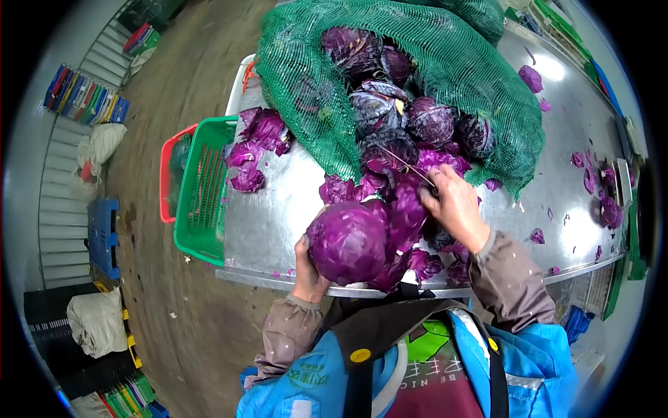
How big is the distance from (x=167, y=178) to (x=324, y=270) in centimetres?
140.5

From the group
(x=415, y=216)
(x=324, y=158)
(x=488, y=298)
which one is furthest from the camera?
(x=324, y=158)

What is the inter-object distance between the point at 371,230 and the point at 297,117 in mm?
249

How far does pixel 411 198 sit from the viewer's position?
1.074ft

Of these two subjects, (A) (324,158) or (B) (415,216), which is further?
(A) (324,158)

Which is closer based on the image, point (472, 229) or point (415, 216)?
point (472, 229)

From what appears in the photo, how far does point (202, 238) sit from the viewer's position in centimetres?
90.4

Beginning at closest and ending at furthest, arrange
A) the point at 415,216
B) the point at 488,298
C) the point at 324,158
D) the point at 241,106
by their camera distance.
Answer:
the point at 488,298, the point at 415,216, the point at 324,158, the point at 241,106

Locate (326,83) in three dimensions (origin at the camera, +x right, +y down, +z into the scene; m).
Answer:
(-0.002, -0.241, 0.343)

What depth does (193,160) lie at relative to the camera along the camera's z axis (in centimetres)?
79.9

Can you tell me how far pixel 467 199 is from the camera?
0.800 feet

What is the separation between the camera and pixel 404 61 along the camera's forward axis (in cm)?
35.3

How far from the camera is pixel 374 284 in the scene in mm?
404

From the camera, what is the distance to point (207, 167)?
91.6 cm

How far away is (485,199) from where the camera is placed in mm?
412

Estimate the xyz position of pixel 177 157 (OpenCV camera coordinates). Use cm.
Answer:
(-96.1, -35.9, 109.0)

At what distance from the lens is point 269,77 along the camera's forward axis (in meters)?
0.32

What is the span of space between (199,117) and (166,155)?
0.50 m

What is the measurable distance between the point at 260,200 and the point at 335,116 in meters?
0.26

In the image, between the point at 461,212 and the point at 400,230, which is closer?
the point at 461,212

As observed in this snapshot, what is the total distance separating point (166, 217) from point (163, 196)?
0.16 m

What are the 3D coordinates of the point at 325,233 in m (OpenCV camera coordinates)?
(-0.002, 0.026, 0.275)

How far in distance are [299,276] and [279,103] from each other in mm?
304
